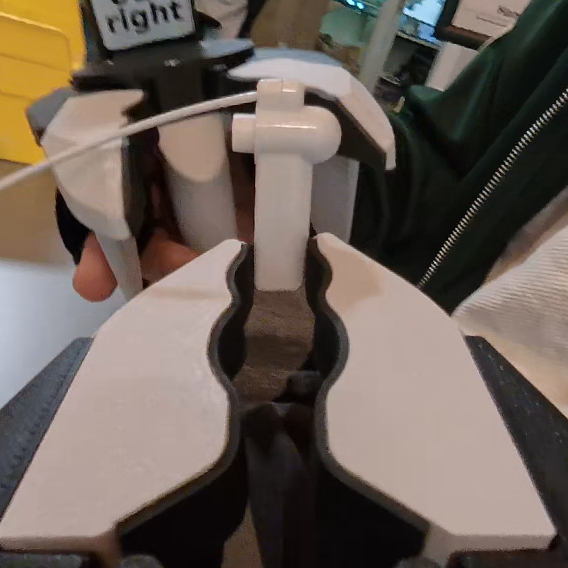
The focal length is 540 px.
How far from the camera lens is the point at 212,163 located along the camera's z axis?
0.168m

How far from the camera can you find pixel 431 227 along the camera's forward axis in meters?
0.371

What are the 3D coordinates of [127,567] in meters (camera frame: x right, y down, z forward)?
(-0.017, 0.031, 0.060)

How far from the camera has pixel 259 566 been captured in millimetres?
194

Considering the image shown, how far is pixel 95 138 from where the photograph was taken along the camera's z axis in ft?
0.444

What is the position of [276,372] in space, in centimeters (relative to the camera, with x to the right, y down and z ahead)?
(-0.4, 4.5, 27.4)

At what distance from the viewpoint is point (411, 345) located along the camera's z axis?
0.092 meters

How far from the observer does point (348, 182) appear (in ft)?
0.555

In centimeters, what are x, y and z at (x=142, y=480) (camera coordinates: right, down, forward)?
(-1.8, 2.5, 7.0)

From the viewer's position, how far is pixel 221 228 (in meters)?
0.182

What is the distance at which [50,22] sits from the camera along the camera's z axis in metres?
0.521

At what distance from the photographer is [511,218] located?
0.323 m
